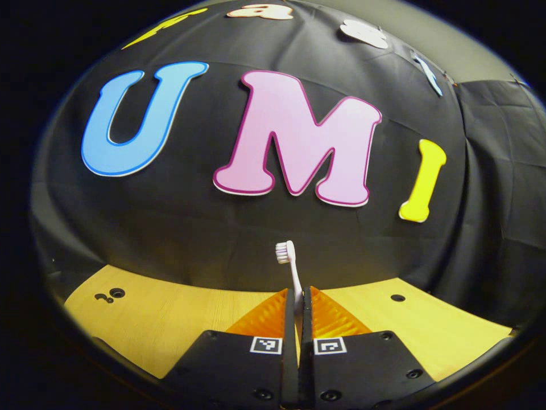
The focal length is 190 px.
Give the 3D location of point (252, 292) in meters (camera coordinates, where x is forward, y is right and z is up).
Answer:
(0.447, -0.065, -0.270)

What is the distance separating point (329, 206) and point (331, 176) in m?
0.079

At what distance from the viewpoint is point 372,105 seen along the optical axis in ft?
1.148

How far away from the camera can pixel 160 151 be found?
300 mm

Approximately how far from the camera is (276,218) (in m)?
0.390

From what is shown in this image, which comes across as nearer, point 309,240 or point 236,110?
point 236,110

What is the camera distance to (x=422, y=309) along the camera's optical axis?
0.322 metres

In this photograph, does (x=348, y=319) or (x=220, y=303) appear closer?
(x=348, y=319)

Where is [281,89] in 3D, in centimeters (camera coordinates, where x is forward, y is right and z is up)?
(31.0, 0.7, 27.5)

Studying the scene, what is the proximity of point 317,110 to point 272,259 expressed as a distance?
15.71 inches

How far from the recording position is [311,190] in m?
0.383

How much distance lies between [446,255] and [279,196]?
83.9 cm

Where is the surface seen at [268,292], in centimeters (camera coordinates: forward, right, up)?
(45.2, -2.1, -27.5)

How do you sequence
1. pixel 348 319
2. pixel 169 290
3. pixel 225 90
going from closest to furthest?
1. pixel 348 319
2. pixel 225 90
3. pixel 169 290

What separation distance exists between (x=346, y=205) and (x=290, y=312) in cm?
36.1

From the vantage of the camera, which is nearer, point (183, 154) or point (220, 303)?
point (183, 154)

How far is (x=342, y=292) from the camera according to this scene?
47.5cm

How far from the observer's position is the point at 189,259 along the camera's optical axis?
15.19 inches

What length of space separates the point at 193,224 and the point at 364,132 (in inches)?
17.92

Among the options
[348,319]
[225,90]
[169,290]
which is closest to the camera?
[348,319]

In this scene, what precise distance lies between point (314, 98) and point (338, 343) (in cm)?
43.5

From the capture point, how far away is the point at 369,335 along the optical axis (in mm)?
55

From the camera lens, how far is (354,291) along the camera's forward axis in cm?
47.9
